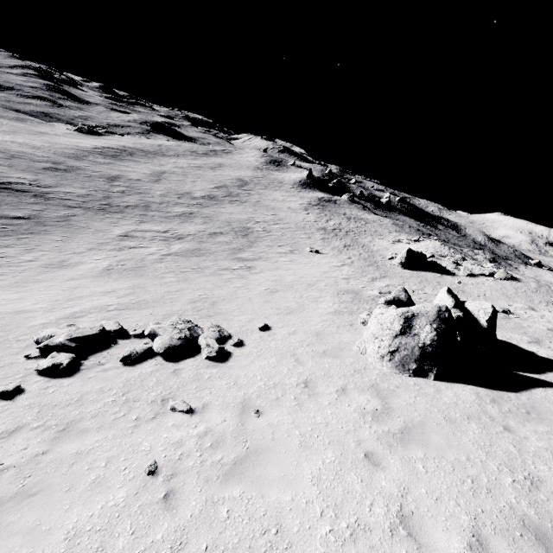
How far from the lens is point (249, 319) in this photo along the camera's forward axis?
13680mm

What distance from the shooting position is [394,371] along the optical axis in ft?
32.0

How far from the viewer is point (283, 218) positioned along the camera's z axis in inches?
1870

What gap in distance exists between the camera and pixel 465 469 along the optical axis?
6.00 metres

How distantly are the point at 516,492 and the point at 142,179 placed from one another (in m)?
59.1

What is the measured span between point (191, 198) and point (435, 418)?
4746cm

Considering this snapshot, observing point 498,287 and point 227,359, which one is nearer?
point 227,359

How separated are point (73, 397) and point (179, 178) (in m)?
59.8

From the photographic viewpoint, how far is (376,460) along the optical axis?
241 inches

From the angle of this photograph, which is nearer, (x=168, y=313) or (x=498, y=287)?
(x=168, y=313)

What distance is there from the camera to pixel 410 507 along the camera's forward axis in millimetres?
5125

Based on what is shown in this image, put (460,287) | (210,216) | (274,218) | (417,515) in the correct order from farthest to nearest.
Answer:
(274,218)
(210,216)
(460,287)
(417,515)

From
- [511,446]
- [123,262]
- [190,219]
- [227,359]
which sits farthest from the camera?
[190,219]

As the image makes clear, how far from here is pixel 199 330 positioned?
37.6 ft

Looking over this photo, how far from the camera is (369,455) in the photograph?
20.4 ft

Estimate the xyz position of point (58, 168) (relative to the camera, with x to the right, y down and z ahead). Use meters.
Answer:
(-33.31, -16.56, 42.22)

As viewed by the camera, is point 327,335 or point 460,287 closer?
point 327,335

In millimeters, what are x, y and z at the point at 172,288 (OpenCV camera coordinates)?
(-6390, 716, 16969)

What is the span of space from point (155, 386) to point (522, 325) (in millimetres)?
20471

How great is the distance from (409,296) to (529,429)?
593 cm

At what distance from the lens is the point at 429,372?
9562mm

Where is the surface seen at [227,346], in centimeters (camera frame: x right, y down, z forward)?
(-193, 275, 1091)

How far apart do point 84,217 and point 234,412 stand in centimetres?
2978
